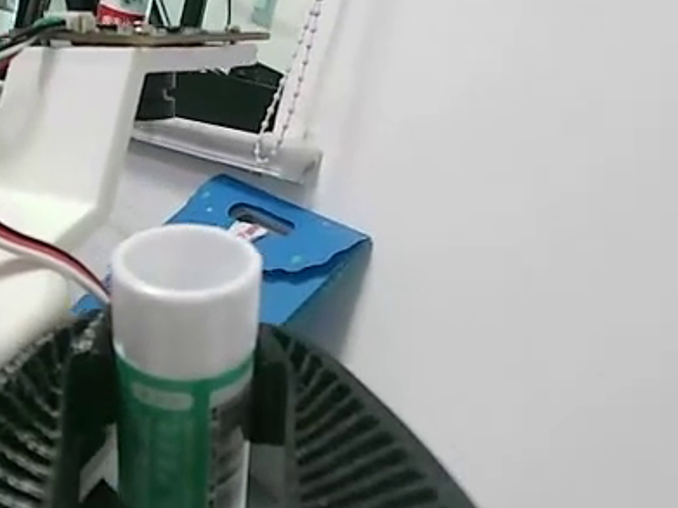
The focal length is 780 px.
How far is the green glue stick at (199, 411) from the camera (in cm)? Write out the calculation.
Actual span ≈ 1.9 cm
Endpoints: (120, 411), (247, 411)
Span in pixels = 247 - 120 = 127 px
Distance from the camera = focal length · actual span / span in pixels = 780 · 1.9 / 127 = 11.7 cm
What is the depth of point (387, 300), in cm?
56.7
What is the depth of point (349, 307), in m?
0.60
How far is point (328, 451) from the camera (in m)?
0.10
